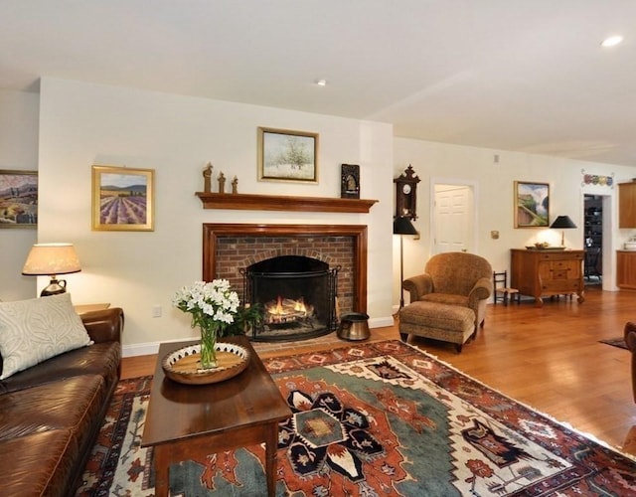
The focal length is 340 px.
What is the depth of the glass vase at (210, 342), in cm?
171.2
